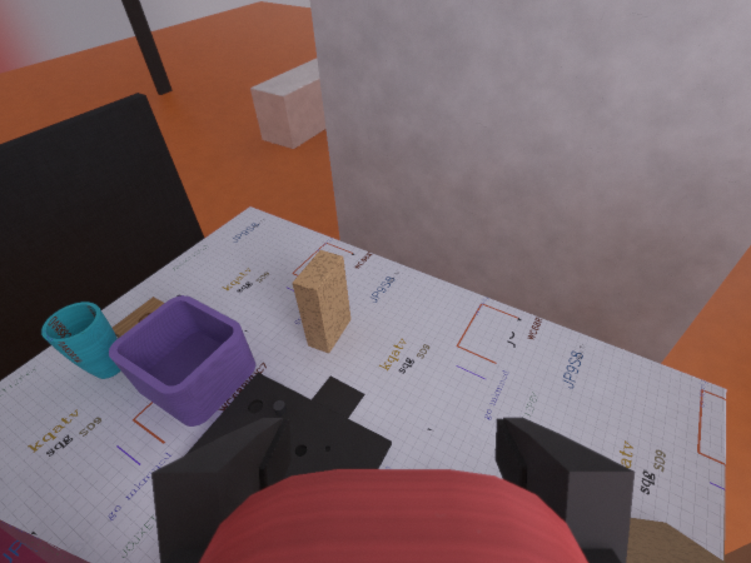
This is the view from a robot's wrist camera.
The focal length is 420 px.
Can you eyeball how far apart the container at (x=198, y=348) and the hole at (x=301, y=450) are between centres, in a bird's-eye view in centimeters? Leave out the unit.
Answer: 15.4
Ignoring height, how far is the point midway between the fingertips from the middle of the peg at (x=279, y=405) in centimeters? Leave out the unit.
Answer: 17.9
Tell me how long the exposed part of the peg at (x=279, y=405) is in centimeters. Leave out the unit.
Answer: 1.1
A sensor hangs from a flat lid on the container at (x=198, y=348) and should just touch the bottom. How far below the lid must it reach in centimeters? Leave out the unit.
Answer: 5.4
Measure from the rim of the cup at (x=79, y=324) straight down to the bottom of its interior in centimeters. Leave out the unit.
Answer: 7.2
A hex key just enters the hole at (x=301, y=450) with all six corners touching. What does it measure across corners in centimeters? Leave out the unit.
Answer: 1.1
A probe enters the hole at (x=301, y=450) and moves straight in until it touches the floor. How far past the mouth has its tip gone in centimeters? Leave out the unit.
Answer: 0.7
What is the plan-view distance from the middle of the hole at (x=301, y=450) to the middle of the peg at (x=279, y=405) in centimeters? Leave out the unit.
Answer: 4.7
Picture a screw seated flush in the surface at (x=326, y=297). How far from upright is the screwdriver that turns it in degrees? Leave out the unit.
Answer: 90
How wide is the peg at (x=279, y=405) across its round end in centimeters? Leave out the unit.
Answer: 1.1
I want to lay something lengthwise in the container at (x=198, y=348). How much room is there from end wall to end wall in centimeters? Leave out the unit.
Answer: 8.7
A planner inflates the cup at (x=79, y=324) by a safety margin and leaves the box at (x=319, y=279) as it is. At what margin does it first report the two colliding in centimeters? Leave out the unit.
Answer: 19.1
